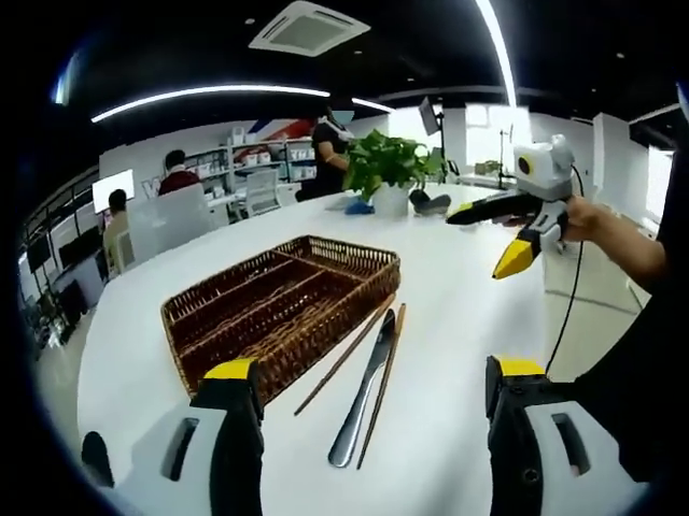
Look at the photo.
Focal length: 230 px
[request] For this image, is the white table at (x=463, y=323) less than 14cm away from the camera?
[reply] No.
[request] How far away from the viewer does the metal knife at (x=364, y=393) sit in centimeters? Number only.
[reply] 19.8
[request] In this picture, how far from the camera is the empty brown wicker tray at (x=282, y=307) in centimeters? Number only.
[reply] 28.7
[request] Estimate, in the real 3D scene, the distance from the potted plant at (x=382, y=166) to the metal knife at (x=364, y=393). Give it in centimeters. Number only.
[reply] 65.1
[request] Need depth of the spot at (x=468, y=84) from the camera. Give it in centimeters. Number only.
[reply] 307.4
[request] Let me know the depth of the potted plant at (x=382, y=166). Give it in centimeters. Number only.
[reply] 67.4
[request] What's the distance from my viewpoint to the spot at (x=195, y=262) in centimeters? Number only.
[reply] 54.2
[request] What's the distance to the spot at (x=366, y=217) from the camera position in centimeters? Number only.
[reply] 81.9
